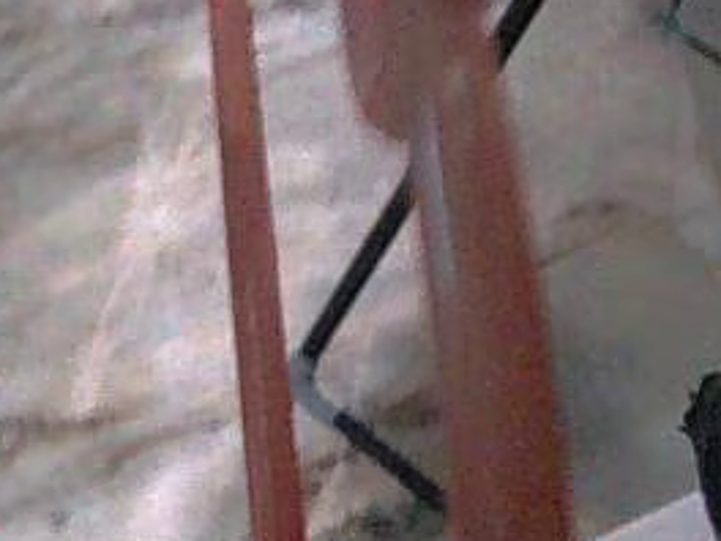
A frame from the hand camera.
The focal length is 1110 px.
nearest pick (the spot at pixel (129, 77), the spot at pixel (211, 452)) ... The spot at pixel (211, 452).
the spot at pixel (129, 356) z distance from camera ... 814 millimeters.
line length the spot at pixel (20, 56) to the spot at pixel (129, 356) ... 303 millimeters.
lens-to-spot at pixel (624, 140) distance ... 1041 millimeters.
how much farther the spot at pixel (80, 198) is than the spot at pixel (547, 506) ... 809 millimeters.
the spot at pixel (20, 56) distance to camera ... 942 millimeters.
